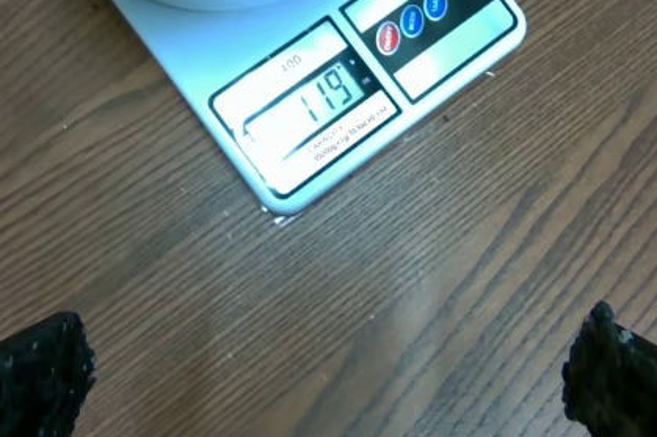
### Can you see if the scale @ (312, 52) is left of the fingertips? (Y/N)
Y.

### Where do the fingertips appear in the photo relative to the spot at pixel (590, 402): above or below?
Above.

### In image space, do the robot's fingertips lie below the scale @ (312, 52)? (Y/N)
Y.

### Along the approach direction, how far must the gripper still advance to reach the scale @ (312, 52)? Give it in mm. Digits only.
157

